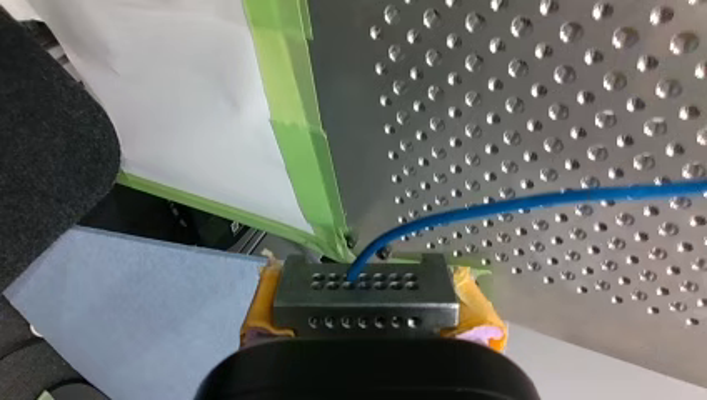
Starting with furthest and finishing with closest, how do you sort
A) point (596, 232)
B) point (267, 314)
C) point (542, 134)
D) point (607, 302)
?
point (607, 302) → point (596, 232) → point (542, 134) → point (267, 314)

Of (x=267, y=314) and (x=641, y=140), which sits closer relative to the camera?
(x=267, y=314)

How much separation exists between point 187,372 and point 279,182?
37.8cm

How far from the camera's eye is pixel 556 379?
415 mm

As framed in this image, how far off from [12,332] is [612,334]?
76.3 cm

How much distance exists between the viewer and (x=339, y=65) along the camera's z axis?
0.28 metres

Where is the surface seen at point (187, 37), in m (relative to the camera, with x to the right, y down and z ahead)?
(-0.109, -0.115, 0.327)

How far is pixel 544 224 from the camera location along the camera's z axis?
0.29m

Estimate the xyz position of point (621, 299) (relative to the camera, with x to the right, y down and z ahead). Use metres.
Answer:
(0.164, 0.052, 0.311)

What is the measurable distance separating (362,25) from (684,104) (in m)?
0.15

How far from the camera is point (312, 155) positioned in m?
0.35

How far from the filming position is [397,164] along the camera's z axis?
1.026ft

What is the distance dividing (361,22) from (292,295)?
0.18 m

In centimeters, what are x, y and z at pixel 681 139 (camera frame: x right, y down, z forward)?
(14.0, -3.2, 21.6)

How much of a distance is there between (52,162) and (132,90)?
0.13 meters

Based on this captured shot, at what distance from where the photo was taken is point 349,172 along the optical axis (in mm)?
342

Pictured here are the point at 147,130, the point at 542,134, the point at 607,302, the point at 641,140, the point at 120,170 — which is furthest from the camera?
the point at 120,170

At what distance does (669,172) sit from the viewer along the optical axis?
0.757 ft

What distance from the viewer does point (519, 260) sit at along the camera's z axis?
1.064 ft

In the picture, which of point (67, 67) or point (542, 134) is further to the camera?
point (67, 67)

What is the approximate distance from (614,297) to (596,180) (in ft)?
0.32

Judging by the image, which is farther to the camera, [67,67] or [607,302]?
[67,67]

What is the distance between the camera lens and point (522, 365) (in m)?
0.43
